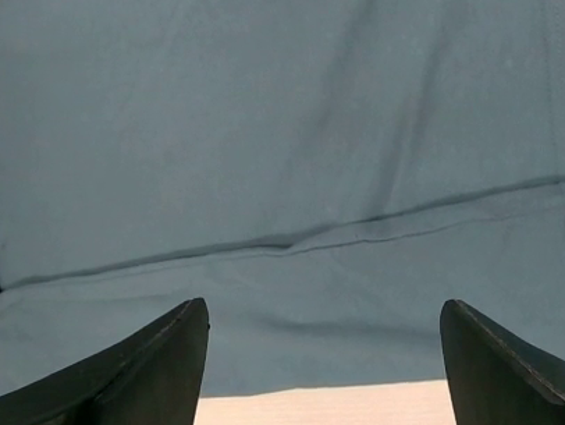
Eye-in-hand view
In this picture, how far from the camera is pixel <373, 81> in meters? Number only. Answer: 0.287
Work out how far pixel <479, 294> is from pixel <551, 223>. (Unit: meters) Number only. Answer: 0.056
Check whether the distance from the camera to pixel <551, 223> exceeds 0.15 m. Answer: yes
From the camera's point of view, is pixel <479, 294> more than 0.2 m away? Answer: yes
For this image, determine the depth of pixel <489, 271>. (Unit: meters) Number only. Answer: 0.292
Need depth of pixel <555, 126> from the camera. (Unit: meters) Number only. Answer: 0.265
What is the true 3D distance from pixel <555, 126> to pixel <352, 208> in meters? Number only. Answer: 0.114
